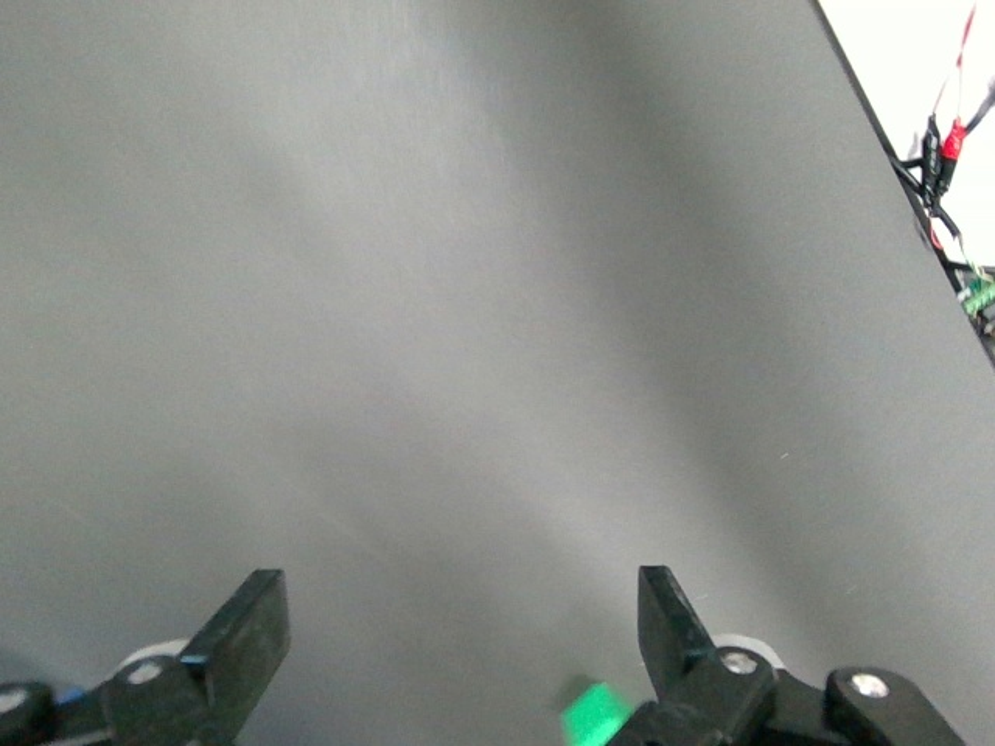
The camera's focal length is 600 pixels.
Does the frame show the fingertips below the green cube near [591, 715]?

no

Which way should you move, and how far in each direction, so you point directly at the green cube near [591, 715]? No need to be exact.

right: 72 mm, then down: 192 mm

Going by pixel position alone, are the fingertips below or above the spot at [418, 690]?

above

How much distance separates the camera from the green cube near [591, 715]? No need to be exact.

~414 mm

